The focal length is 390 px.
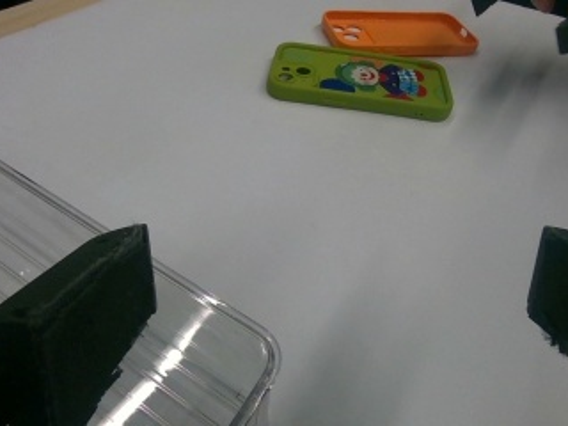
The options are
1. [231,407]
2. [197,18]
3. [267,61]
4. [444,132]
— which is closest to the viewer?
[231,407]

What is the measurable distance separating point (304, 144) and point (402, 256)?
107 mm

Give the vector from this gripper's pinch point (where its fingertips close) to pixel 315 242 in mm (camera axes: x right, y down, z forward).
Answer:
(2, 9, 108)

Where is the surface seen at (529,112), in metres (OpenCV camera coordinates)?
(0.213, -0.087, 0.318)

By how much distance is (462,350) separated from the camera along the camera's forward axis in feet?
0.60

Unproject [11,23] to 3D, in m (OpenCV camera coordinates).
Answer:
(-0.277, -0.193, 0.408)

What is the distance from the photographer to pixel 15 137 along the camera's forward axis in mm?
266

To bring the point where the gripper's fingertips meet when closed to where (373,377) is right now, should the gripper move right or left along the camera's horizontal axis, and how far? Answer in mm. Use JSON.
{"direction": "right", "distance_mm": 25}

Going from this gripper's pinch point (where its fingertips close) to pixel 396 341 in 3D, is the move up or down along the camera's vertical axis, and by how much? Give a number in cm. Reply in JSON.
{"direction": "down", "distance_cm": 5.5}

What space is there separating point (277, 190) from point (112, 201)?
0.322 ft

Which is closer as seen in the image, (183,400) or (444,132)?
(183,400)

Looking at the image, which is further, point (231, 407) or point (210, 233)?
point (210, 233)

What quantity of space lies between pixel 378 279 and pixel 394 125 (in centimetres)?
14.2

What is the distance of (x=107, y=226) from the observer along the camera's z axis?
0.22 metres

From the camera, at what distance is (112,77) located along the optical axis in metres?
0.32

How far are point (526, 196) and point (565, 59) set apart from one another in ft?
0.78

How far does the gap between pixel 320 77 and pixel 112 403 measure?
262mm

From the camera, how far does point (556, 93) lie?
342 millimetres

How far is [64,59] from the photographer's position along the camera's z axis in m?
0.33

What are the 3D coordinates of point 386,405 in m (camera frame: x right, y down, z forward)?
(0.045, 0.085, 0.166)

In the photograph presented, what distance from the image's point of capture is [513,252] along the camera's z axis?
22.3 cm

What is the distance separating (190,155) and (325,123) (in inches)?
4.05

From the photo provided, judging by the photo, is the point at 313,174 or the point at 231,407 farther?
the point at 313,174

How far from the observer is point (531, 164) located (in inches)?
10.87

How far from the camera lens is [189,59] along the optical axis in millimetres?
341

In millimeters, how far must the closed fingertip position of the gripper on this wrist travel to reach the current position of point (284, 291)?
94

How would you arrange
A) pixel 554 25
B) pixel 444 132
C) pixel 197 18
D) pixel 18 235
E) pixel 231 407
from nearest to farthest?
pixel 231 407 < pixel 18 235 < pixel 444 132 < pixel 197 18 < pixel 554 25
